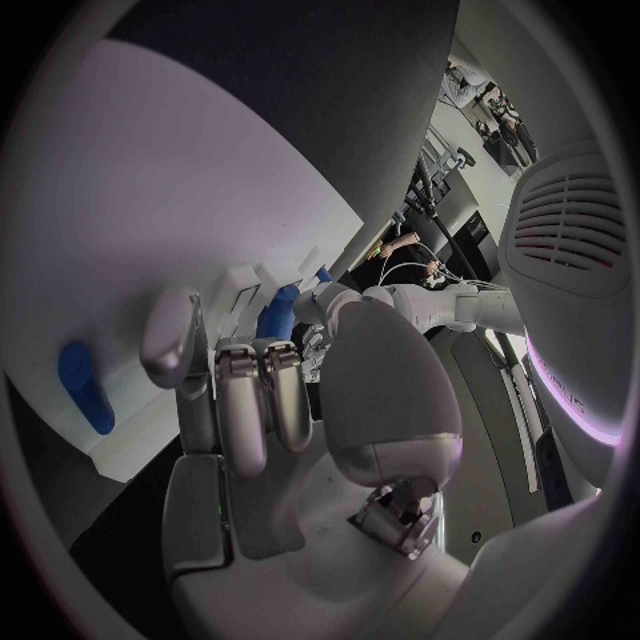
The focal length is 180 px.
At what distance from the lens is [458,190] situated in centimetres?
97.9

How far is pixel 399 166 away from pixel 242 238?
260mm

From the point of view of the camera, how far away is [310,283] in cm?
25.6

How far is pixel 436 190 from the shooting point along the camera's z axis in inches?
41.07

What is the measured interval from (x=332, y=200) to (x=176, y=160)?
4.96 inches

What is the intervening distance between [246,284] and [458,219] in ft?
5.202

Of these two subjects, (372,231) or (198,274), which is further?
(372,231)

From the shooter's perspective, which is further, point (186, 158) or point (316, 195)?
point (316, 195)

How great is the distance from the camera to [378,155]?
141mm

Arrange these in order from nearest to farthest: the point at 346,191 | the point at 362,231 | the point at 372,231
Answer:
the point at 346,191 < the point at 362,231 < the point at 372,231

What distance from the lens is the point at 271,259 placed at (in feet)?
0.435

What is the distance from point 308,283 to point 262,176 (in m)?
0.184

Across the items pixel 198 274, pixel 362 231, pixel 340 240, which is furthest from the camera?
pixel 362 231

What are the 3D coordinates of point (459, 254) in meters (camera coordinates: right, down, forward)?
(0.611, -0.223, 0.597)

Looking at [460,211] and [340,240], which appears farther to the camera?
[460,211]

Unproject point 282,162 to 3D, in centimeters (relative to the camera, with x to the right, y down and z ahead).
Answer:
(-1.5, -5.7, 6.8)

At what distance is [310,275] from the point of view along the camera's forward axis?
23.0 centimetres

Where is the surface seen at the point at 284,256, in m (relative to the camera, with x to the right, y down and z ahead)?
(-0.026, -0.043, 0.147)

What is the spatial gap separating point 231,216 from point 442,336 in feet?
9.878

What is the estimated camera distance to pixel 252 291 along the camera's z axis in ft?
0.361

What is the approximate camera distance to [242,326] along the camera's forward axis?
136 mm

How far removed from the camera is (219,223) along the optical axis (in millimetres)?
66

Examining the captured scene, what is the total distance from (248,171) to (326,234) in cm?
13.7
